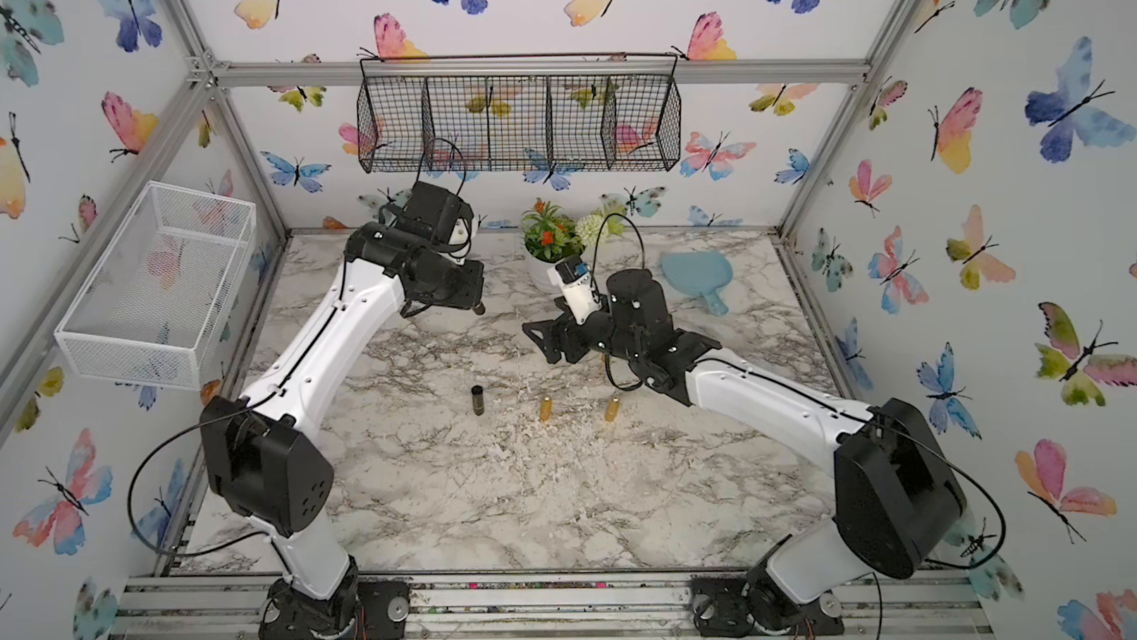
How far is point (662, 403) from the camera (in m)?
0.96
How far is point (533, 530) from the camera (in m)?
0.83
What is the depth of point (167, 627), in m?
0.74
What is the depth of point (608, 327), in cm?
72.3
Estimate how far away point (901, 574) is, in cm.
44.9
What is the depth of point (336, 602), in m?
0.65
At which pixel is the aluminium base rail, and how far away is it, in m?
(154, 609), 0.763 m
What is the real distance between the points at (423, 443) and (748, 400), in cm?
56.2
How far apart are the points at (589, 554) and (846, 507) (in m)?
0.44
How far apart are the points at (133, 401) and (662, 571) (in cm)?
84.6
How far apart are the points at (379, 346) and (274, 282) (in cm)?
33.6
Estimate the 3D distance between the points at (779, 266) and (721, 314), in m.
0.24
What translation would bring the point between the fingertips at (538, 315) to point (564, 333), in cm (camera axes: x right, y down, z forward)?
3.0, 1.9, -10.3
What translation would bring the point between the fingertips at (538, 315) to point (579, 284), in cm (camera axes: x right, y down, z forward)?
5.1, -5.0, -11.0
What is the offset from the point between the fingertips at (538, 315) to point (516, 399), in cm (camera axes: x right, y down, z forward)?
-3.3, 16.3, 13.0
